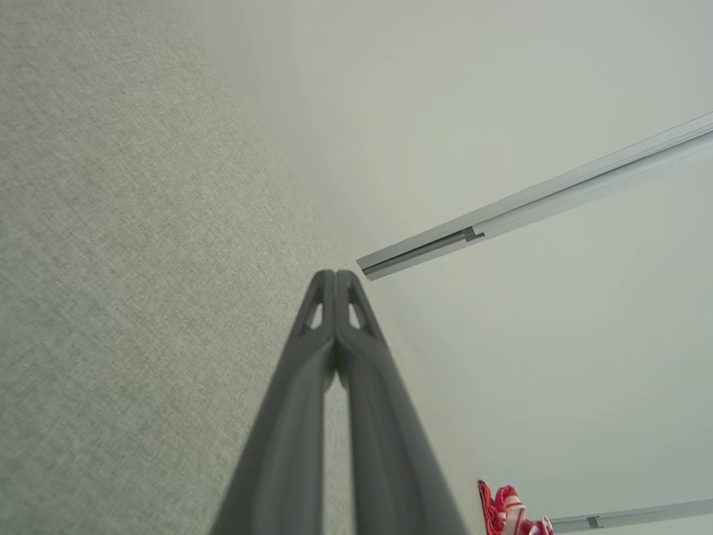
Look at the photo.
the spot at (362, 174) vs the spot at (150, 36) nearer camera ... the spot at (150, 36)
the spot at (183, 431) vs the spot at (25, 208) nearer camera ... the spot at (25, 208)
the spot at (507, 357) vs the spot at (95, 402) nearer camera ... the spot at (95, 402)
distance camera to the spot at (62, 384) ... 0.130 meters
